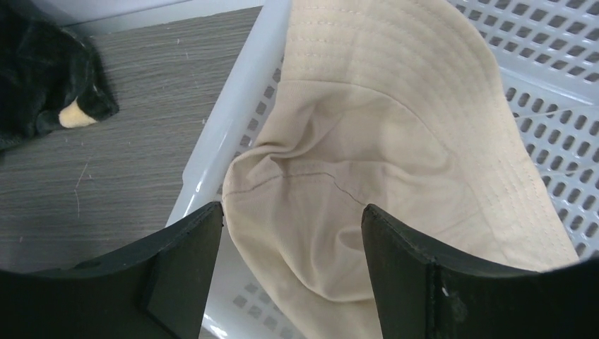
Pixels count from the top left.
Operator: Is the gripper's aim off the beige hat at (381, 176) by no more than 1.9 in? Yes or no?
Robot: No.
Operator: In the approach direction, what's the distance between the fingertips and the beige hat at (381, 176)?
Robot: 1.5 in.
